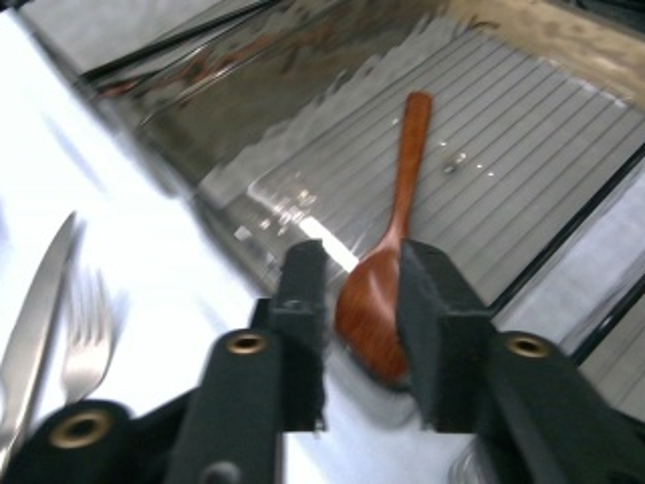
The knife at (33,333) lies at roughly 8.6 in from the camera.
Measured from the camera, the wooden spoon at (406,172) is 9.6 in away.
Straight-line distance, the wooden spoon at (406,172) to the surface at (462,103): 2.8 in.
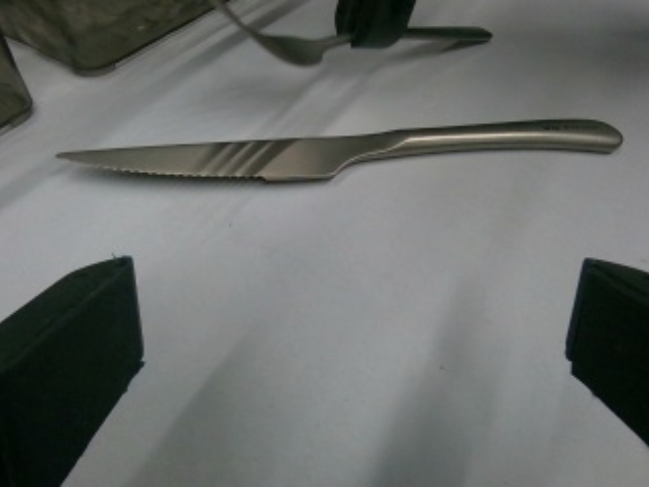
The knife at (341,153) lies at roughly 6.9 in from the camera.
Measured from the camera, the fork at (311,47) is 8.1 in away.
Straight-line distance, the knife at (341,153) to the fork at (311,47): 2.6 in.
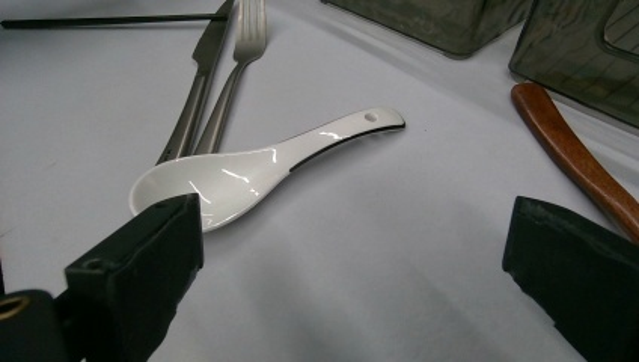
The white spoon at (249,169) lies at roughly 5.9 in from the camera.
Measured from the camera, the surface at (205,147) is 7.0 in away.
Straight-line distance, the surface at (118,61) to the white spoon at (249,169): 7.4 in.
